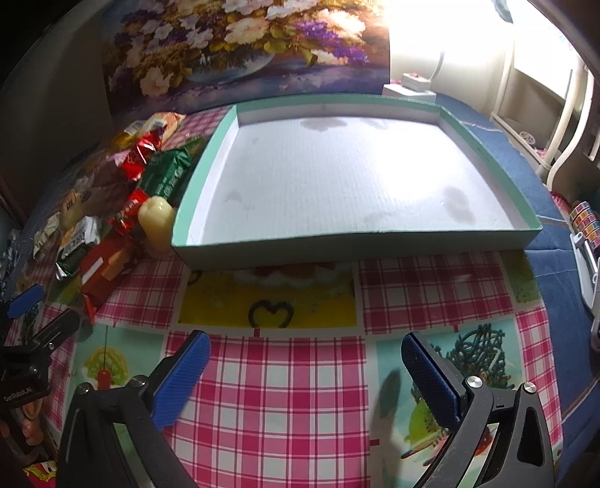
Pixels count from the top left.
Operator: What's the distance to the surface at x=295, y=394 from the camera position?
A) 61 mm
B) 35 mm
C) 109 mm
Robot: C
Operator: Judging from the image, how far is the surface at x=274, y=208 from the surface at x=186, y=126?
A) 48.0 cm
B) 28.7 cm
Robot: B
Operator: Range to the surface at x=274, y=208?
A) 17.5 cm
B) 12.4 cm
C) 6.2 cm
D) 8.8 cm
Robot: A
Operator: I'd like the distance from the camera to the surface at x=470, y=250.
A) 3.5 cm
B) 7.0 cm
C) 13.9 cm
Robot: C
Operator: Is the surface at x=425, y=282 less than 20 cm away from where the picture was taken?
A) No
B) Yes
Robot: B
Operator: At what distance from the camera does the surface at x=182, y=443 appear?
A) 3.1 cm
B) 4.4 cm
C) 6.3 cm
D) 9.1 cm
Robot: D
